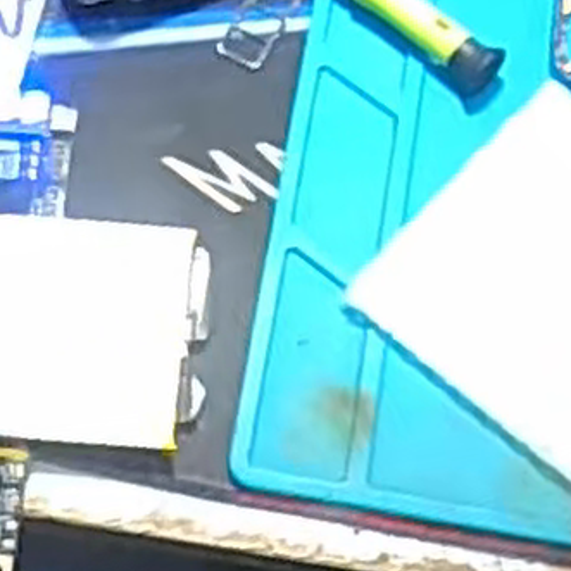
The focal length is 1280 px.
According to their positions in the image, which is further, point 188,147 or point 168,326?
point 188,147

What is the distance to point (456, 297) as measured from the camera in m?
0.35

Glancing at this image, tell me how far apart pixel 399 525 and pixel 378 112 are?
0.392ft

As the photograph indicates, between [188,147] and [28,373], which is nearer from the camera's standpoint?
[28,373]

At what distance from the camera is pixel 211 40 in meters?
0.38

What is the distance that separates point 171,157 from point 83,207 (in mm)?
30

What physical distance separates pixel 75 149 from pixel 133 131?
1.8 centimetres

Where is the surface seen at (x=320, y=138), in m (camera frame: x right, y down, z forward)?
(0.010, -0.042, 0.368)

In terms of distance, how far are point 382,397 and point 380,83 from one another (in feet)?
0.32

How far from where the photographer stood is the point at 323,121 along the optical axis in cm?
37.1

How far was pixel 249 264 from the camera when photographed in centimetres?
35.1

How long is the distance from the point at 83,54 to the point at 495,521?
7.04 inches

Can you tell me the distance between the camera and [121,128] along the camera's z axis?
36.8 centimetres

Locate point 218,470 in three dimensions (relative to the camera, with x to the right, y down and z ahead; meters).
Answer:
(-0.017, 0.047, 0.328)

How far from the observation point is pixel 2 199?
0.35 m

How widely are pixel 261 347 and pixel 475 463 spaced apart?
0.06 meters

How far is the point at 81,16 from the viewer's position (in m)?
0.39

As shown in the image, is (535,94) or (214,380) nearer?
(214,380)

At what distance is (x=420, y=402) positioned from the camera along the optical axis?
0.34 meters

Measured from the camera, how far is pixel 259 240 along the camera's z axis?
35.5 centimetres

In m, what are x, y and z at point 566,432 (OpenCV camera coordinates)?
(0.071, 0.037, 0.330)
